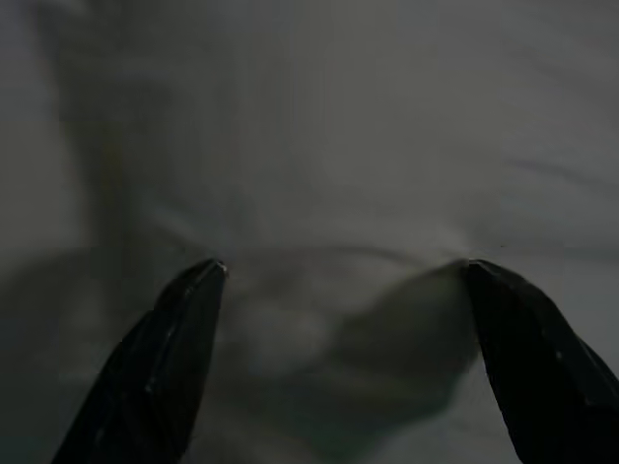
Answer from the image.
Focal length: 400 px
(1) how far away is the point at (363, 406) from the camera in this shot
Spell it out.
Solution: four inches
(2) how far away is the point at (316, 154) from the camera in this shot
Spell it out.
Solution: four inches
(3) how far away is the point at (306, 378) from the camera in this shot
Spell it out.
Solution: five inches
